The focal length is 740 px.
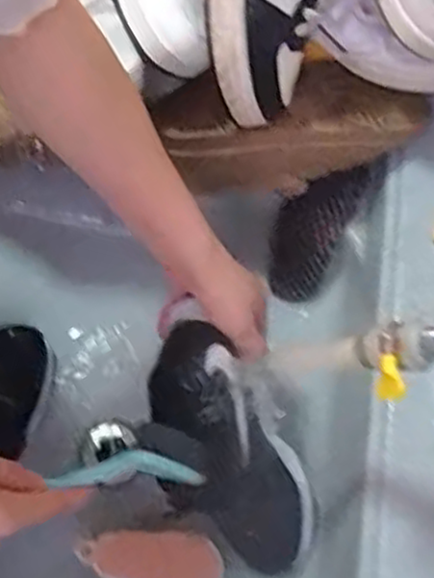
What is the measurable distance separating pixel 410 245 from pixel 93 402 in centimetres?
36.6

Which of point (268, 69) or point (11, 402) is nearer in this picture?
point (268, 69)

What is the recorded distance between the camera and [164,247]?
22.23 inches

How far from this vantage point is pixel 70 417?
778mm

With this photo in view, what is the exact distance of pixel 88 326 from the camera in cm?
80.9

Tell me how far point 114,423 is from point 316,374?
0.713 ft

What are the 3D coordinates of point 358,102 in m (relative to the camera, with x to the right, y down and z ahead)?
(0.125, -0.165, 0.644)

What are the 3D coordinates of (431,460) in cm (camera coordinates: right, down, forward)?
(16.6, 13.2, 58.4)

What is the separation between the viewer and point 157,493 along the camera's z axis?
0.713m

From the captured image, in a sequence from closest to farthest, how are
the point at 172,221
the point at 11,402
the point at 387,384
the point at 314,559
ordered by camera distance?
the point at 387,384, the point at 172,221, the point at 314,559, the point at 11,402

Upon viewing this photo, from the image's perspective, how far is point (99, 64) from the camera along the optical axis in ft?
1.625

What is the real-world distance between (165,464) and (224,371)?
0.084m

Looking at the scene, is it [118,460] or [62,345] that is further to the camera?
[62,345]

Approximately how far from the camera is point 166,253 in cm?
56.6

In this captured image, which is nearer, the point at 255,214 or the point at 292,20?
the point at 292,20

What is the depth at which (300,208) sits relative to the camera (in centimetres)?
74.6

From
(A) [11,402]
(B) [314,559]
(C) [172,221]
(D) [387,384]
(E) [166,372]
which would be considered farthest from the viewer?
(A) [11,402]

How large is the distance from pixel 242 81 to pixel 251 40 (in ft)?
0.109

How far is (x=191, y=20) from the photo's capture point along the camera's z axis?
22.72 inches

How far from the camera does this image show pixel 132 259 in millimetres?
833

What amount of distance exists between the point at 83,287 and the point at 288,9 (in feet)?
1.279

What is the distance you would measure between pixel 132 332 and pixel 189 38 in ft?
1.135

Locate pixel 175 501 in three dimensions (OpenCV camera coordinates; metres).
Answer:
(-0.034, 0.175, 0.626)
